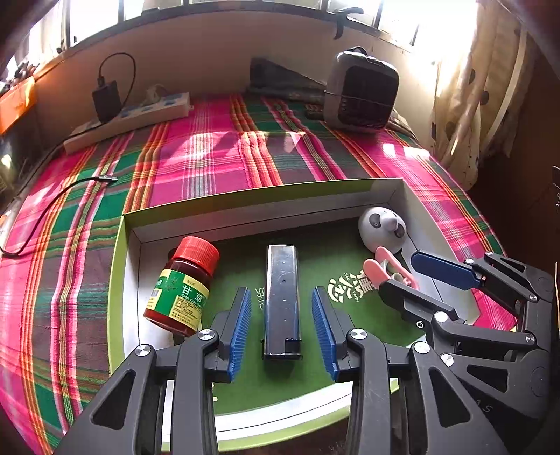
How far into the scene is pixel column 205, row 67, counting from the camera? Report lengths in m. Approx. 0.309 m.
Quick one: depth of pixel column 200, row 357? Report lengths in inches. Approx. 2.6 in.
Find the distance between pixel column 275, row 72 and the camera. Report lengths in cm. Approx. 33.5 cm.
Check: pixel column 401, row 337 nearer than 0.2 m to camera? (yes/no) Yes.
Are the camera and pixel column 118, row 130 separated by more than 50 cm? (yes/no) No.
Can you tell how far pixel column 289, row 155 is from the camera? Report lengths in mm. Approx. 240 mm.
